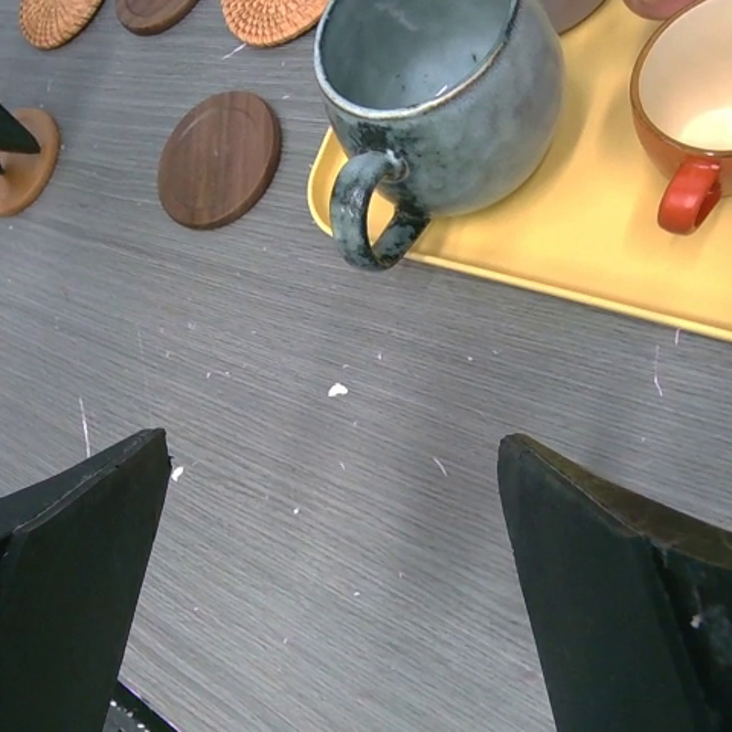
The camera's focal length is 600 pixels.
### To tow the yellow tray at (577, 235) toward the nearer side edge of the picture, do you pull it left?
No

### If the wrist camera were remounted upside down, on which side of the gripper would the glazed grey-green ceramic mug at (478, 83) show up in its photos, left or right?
Left

